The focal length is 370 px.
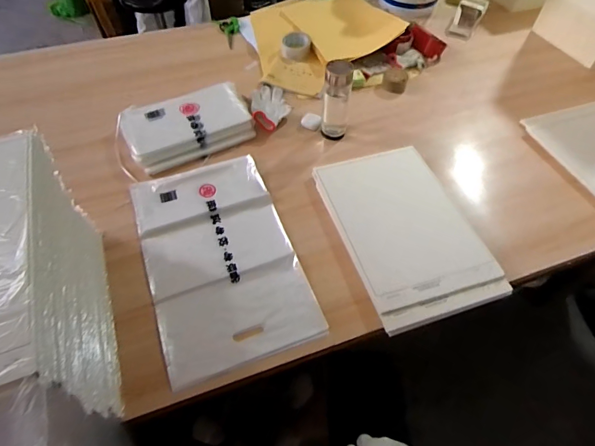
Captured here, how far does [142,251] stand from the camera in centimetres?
77.4

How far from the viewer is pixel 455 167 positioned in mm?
940

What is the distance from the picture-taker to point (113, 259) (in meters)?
0.764

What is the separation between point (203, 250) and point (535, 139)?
88.6cm

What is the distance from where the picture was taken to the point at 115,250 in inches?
30.73

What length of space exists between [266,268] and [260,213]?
0.461ft

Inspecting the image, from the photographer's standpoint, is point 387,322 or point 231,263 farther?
point 231,263

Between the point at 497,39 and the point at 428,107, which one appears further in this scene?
the point at 497,39

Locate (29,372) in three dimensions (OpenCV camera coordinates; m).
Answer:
(-0.261, 0.146, 0.364)

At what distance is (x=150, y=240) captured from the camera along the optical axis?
0.795 metres

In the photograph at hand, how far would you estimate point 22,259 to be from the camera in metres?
0.433

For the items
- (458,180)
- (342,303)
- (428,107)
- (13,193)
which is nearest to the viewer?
(13,193)

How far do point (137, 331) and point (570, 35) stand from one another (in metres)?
1.501

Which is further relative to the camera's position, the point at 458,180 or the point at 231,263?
the point at 458,180

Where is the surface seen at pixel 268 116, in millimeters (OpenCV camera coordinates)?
(-78, -288, 1009)

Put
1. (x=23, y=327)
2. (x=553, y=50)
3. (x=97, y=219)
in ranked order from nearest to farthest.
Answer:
(x=23, y=327) < (x=97, y=219) < (x=553, y=50)

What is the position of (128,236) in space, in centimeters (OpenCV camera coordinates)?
(-36.0, 2.9, 79.8)

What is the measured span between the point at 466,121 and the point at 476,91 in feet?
0.526

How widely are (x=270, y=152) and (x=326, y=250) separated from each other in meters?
0.325

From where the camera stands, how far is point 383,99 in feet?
3.566

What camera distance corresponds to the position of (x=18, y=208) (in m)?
0.480

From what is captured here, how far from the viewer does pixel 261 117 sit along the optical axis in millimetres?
974

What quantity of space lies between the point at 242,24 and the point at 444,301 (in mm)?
1198
